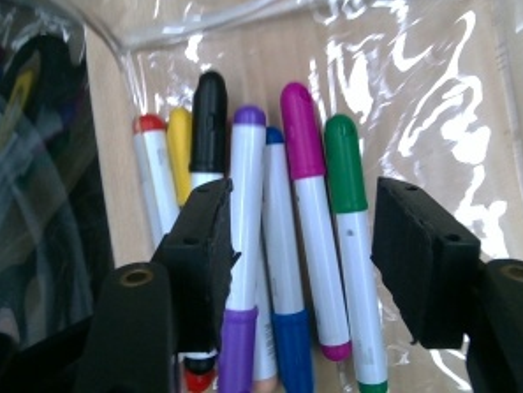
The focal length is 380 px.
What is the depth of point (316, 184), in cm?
17.8
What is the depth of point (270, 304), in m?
0.180
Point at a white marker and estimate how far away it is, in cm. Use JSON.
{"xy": [300, 127], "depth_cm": 17.9}
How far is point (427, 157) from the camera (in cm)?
19.6
